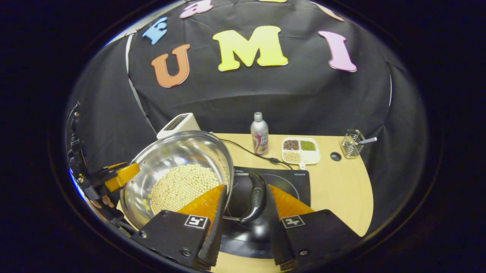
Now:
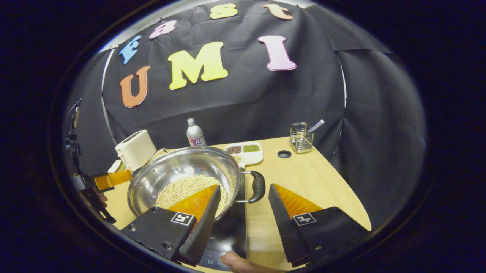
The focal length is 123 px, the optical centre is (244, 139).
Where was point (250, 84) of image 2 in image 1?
[311, 77]
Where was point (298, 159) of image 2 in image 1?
[346, 164]
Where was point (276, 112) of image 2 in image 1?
[330, 109]
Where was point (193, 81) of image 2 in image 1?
[248, 64]
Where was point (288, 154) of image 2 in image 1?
[339, 156]
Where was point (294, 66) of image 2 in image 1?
[354, 69]
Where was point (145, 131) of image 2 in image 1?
[191, 114]
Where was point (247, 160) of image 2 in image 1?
[306, 159]
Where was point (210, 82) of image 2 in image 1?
[267, 67]
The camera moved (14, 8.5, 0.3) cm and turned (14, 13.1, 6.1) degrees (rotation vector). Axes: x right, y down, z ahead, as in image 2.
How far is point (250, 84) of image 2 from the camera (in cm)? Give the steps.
Match in image 1: (311, 77)
Lens distortion: too large to triangulate
Depth ≈ 57.7 cm
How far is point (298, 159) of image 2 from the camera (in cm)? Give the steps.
Match in image 1: (346, 164)
Lens distortion: too large to triangulate
Depth ≈ 39.4 cm
